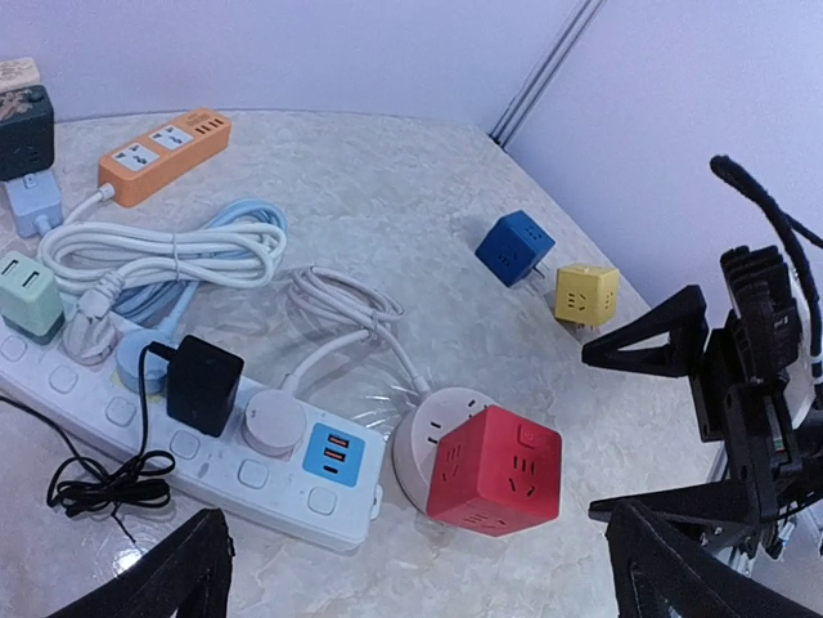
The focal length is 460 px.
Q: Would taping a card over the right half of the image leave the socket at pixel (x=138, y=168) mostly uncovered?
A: Yes
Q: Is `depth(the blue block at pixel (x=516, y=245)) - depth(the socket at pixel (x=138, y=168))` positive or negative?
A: Positive
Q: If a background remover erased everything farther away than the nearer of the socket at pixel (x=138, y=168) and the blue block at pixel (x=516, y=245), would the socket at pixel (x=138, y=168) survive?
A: Yes
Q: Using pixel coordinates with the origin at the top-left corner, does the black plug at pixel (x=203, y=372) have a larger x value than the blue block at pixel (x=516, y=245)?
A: No
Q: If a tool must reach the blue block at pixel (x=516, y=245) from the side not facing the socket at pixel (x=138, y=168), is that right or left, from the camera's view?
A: Right
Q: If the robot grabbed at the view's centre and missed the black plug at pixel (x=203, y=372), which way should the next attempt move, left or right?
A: Left
